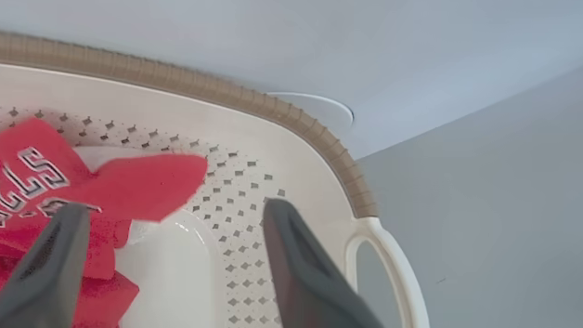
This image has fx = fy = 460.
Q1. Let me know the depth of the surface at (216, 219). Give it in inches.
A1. The camera is 11.0 in from the surface at (216, 219).

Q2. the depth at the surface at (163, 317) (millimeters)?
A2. Approximately 308 mm.

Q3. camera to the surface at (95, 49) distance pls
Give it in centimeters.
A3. Roughly 17.1 cm from the viewpoint.

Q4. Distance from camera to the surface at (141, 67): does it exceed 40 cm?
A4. no

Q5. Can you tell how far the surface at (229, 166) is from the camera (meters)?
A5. It's 0.243 m away.

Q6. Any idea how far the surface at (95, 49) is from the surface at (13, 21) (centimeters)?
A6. Approximately 3.4 cm.

